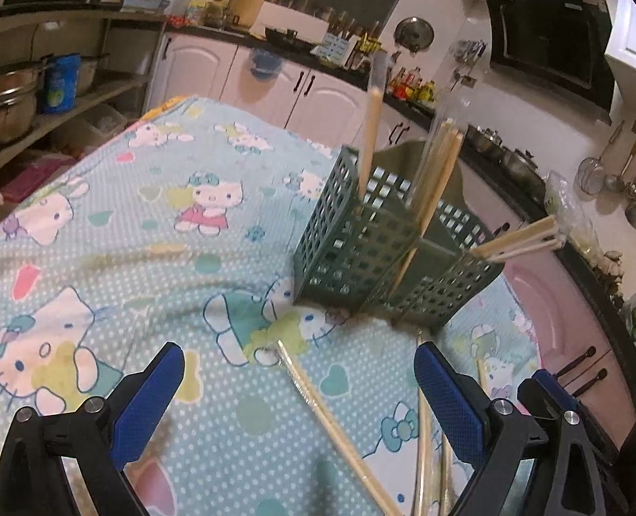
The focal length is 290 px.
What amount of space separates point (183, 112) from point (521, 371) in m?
0.710

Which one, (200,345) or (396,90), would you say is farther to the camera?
(396,90)

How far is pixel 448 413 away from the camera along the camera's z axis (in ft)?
0.261

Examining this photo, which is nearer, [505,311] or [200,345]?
[200,345]

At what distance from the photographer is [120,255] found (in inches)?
7.41

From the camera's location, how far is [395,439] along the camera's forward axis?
0.181 metres

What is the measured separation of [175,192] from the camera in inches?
10.81

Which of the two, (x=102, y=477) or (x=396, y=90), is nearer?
(x=102, y=477)

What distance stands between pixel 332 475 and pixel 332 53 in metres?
2.187

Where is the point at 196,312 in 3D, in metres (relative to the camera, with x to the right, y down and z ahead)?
(-0.086, 0.039, 0.189)

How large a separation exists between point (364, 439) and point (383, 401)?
39mm

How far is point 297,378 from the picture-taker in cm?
18.6

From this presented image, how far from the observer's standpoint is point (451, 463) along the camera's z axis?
17.7 cm

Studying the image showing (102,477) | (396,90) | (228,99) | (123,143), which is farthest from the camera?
(396,90)

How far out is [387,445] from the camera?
0.573 feet

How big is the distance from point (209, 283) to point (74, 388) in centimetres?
13.0

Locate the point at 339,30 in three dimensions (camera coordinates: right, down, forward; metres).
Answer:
(0.189, -1.622, 1.554)

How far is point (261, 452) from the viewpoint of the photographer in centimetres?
14.0

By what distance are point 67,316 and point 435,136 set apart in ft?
0.902

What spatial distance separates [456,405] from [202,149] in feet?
1.356

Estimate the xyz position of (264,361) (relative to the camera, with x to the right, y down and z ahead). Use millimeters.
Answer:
(-37, 72, 187)

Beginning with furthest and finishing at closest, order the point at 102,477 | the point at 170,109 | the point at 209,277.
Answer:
the point at 170,109
the point at 209,277
the point at 102,477

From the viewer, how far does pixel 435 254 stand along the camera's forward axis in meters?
0.222
